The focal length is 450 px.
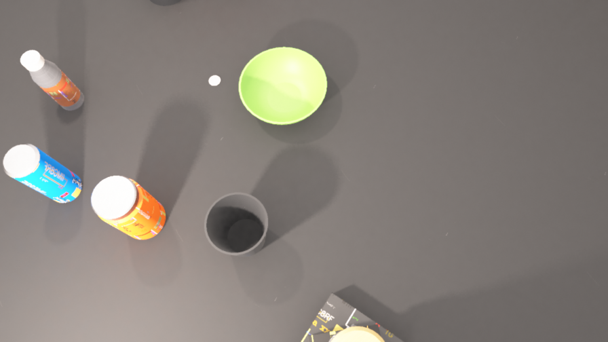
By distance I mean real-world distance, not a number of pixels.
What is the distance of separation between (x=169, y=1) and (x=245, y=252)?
550 mm

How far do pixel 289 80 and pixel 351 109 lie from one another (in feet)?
0.413

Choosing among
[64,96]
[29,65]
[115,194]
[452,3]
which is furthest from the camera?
[452,3]

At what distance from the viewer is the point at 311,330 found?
0.653m

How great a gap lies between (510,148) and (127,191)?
62.0cm

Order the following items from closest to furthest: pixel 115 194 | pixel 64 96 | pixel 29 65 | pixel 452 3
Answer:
pixel 115 194 < pixel 29 65 < pixel 64 96 < pixel 452 3

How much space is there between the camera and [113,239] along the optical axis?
2.421 ft

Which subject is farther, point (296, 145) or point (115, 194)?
point (296, 145)

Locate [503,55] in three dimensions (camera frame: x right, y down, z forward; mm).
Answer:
(371, -214, 842)

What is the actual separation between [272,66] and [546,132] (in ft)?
1.623

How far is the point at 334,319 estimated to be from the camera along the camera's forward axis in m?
0.658

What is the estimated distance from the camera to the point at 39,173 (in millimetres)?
656

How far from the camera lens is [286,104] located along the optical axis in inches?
32.02

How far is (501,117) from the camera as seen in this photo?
2.615ft

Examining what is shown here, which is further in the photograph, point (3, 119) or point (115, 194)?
point (3, 119)

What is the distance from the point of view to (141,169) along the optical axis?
2.559ft

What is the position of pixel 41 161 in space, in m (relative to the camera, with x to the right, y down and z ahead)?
(-0.379, -0.014, 0.655)

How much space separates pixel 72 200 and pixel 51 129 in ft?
0.487

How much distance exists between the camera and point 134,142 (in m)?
0.799

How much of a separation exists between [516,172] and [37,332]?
2.639ft

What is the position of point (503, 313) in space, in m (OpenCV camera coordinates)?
(0.300, 0.215, 0.682)

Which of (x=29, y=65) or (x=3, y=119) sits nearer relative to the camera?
(x=29, y=65)

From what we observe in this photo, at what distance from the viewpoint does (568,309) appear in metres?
0.682
